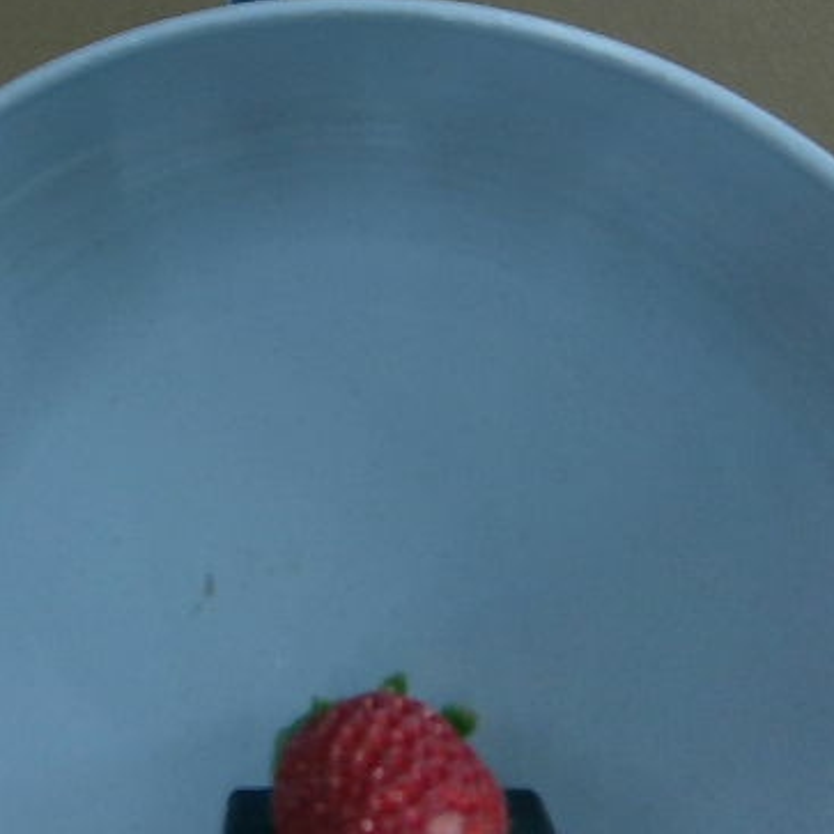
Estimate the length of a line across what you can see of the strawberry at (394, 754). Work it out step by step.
Physical size ~ 2.5 cm
Opposite edges: (279, 754), (476, 754)
Size in the image = 476 - 279 = 197 px
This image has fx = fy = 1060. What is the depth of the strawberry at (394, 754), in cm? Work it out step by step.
Depth = focal length * physical size / size in the image = 1060 * 2.5 / 197 = 13.5 cm
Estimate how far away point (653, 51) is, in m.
0.162
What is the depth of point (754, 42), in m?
0.160
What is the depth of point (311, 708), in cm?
15.7
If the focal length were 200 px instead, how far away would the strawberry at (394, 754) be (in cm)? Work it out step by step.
Depth = focal length * physical size / size in the image = 200 * 2.5 / 197 = 2.5 cm
